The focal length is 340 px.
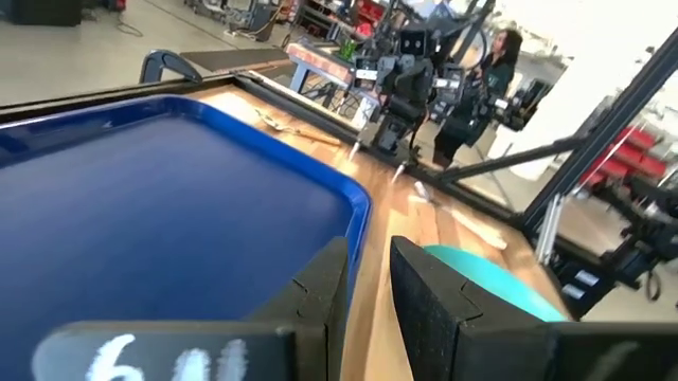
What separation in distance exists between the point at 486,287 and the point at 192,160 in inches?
17.28

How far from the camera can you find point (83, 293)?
0.241 m

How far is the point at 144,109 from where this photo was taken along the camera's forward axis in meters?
0.484

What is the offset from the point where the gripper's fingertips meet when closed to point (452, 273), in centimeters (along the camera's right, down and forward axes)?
(1.5, -0.1, -3.1)

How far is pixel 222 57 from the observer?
380.5 cm

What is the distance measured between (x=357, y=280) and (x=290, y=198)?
0.502 feet

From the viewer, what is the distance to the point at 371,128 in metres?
0.802

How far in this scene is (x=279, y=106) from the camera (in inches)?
30.78

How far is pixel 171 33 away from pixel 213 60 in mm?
898

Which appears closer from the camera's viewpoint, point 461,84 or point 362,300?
point 362,300

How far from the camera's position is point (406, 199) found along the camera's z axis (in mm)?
645

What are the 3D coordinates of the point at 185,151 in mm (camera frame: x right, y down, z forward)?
(-208, -56, 458)

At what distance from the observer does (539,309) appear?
0.453m

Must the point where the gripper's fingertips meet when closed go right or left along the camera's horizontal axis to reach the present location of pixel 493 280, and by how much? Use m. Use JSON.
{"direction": "right", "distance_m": 0.205}

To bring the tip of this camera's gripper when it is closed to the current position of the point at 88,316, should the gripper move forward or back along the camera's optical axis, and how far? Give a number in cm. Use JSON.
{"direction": "forward", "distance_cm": 12.0}

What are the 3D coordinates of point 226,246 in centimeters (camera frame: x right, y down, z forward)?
(-11.5, 5.2, 34.2)

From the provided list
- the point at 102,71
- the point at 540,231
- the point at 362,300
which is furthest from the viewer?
the point at 102,71

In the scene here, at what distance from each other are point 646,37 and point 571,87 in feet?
2.538

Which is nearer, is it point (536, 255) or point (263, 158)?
point (263, 158)

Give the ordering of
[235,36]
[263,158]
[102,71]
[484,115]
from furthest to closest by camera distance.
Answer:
[235,36]
[102,71]
[484,115]
[263,158]

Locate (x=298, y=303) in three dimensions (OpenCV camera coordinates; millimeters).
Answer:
(-8, 20, 64)

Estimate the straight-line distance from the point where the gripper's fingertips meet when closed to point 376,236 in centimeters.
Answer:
37.9

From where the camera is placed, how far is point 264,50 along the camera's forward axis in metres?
4.839

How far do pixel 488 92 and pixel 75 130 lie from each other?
175.7cm

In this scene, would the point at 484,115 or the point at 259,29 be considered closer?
the point at 484,115

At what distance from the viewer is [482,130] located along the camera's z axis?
1.786m

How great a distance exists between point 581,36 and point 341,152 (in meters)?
4.596
